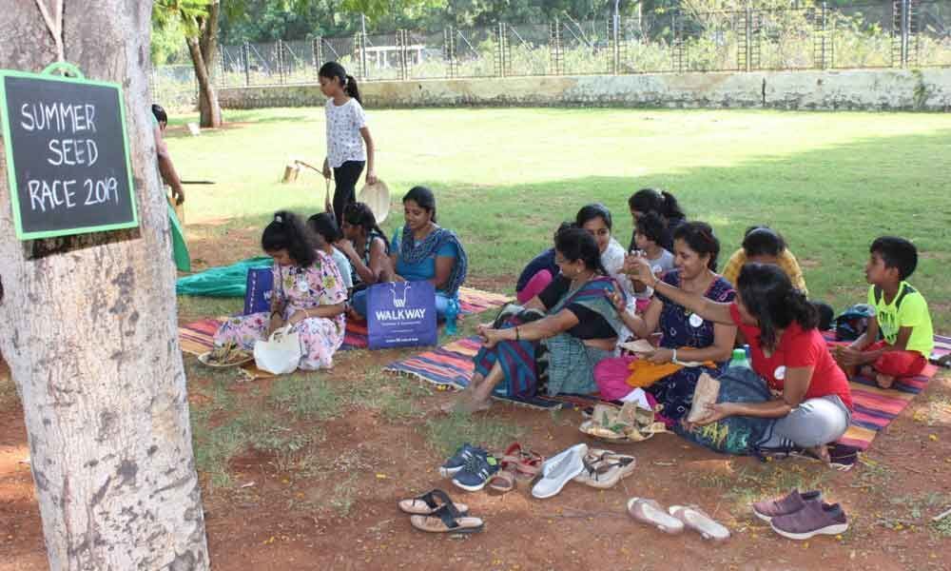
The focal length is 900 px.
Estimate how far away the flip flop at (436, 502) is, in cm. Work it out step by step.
Edge pixels: (397, 507), (467, 505)
Actual size ≈ 26.2 cm
Size in the image = √((467 − 397)² + (507 − 505)²) = 70 px
Distance = focal length × actual size / size in the image = 900 × 26.2 / 70 = 336.9 cm
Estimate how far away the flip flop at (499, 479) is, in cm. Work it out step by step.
Edge pixels: (485, 487), (515, 487)
Actual size ≈ 12.1 cm
Size in the image = 515 − 485 = 30 px
Distance = focal length × actual size / size in the image = 900 × 12.1 / 30 = 363.0 cm
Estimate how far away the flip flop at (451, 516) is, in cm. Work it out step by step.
Edge pixels: (410, 522), (481, 519)
Actual size ≈ 26.2 cm
Size in the image = √((481 − 410)² + (522 − 519)²) = 71 px
Distance = focal length × actual size / size in the image = 900 × 26.2 / 71 = 332.1 cm
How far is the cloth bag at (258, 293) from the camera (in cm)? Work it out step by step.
Edge pixels: (261, 266), (256, 313)
Actual size ≈ 29.3 cm
Size in the image = √((261 − 256)² + (313 − 266)²) = 47 px
Distance = focal length × actual size / size in the image = 900 × 29.3 / 47 = 561.1 cm
